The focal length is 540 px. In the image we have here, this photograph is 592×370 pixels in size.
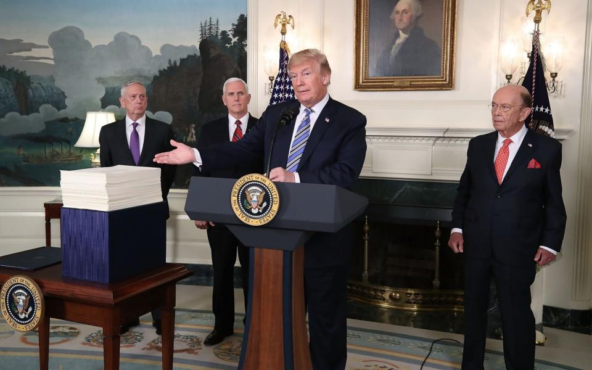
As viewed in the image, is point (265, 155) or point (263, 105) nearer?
point (265, 155)

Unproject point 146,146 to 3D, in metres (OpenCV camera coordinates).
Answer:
(-1.05, -0.27, 3.77)

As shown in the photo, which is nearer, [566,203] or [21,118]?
[566,203]

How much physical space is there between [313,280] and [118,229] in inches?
38.4

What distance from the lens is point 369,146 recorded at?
4.93 metres

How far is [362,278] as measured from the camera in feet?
16.6

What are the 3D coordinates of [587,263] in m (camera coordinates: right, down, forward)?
(2.38, 0.64, 4.39)

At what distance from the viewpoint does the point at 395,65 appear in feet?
15.9

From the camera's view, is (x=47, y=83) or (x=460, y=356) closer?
(x=460, y=356)

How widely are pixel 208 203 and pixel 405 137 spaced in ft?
10.1

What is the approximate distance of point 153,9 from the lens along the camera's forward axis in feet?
18.2

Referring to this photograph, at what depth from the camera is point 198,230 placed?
18.3 feet

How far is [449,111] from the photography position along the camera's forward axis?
15.4ft

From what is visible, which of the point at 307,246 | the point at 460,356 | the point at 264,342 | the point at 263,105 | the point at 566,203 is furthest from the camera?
the point at 263,105

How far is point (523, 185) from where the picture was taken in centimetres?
292

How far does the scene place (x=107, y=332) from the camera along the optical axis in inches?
85.1

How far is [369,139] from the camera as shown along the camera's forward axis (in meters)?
4.91

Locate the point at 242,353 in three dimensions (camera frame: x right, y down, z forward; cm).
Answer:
(-22, 69, 220)

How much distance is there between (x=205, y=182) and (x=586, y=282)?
12.2 ft

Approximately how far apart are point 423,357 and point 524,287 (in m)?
0.93

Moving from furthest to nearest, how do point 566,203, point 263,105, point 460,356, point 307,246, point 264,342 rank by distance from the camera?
point 263,105 → point 566,203 → point 460,356 → point 307,246 → point 264,342

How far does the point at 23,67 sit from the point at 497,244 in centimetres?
508

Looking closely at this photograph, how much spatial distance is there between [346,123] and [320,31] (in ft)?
8.99
